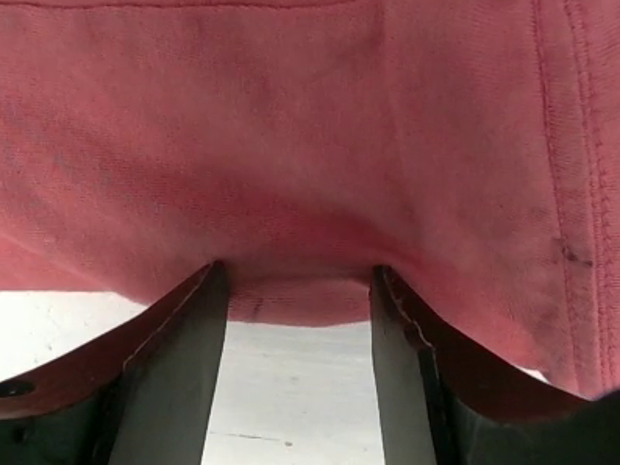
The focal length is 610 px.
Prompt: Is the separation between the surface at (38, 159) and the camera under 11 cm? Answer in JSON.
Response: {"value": false}

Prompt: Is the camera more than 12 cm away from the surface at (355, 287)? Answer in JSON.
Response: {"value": true}

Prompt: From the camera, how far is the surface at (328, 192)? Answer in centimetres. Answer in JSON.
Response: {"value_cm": 14.0}

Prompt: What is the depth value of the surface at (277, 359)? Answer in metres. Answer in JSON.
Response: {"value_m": 0.185}

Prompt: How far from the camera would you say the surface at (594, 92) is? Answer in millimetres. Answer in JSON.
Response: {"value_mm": 109}

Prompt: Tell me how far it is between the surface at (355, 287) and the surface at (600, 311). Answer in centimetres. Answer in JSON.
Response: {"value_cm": 5.6}

